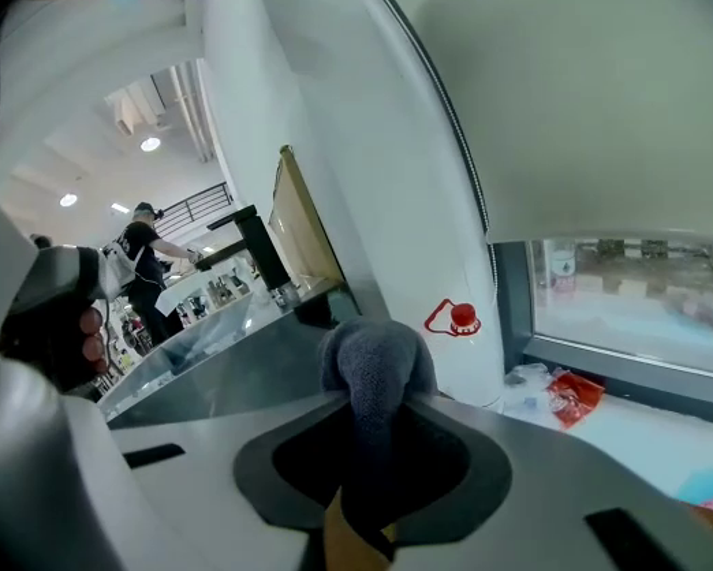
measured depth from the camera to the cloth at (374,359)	0.09 meters
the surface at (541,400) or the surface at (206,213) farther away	The surface at (206,213)
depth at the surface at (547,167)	0.17 meters
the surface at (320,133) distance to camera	0.19 meters
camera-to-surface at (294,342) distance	0.20 meters
